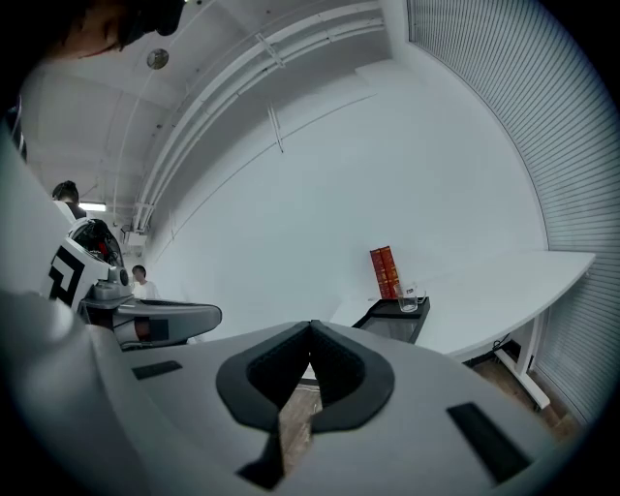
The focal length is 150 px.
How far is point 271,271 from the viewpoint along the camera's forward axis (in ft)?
3.753

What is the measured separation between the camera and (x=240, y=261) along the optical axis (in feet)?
4.225

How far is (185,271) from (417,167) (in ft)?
9.598

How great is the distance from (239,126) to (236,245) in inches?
56.57

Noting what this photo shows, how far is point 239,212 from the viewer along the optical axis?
1283mm

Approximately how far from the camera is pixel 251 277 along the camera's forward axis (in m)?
1.238

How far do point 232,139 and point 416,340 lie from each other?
225.9cm

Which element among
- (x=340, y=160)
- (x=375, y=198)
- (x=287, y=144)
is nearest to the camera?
(x=375, y=198)

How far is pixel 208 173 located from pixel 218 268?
122.9 centimetres

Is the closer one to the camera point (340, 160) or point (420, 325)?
point (420, 325)

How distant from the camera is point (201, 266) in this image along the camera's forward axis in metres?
1.611

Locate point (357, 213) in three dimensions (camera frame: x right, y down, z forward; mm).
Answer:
(297, -222, 874)

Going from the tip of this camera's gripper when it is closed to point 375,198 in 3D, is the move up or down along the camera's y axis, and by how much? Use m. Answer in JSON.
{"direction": "up", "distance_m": 0.367}

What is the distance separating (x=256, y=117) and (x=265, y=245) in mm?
1443

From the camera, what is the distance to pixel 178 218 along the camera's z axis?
194.2 cm

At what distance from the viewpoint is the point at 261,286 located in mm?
1195

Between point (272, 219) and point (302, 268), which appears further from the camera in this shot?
point (272, 219)

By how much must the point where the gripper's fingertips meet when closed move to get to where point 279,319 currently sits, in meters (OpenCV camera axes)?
(-0.247, 0.525, 1.024)

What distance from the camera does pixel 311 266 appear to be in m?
1.006

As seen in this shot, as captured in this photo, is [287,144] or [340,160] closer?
[340,160]

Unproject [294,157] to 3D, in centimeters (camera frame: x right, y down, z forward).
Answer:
(-12.8, -72.8, 104.5)

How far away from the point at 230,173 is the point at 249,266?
1.023 m

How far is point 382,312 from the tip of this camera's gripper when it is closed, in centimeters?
55.2

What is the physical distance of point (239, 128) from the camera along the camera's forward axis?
4.387 ft

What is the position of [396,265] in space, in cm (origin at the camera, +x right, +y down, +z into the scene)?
(51.0, 9.9, 78.9)

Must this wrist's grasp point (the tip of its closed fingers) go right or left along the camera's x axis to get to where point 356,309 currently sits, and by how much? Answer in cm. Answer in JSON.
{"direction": "right", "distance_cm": 24.3}

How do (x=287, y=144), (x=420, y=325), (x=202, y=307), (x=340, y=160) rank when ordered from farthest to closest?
(x=287, y=144) > (x=340, y=160) > (x=420, y=325) > (x=202, y=307)
